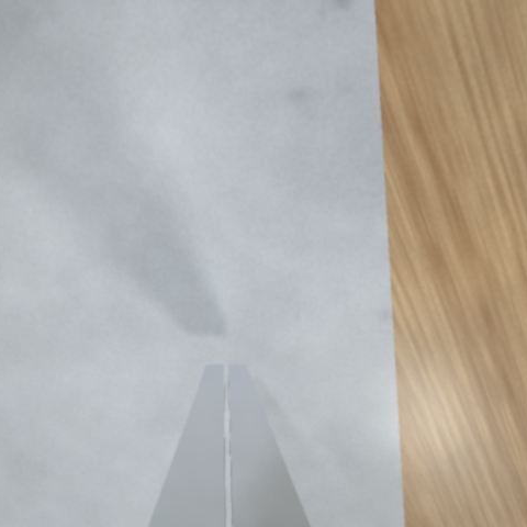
Centering the claw on the point at column 284, row 289 means moving it 0.014 metres right and 0.019 metres up.
In the pointing direction, the distance still to close between the jaws and the point at column 284, row 289 is 0.007 metres.
For the fingertips to be even with the point at column 384, row 9, the arm must advance 0.008 metres.
Relative to the jaws, the side-to-side position of the point at column 384, row 9 is 0.031 metres right.
In the end effector frame, the vertical misalignment between the approach axis and the point at column 384, row 9 is 0.080 metres up.
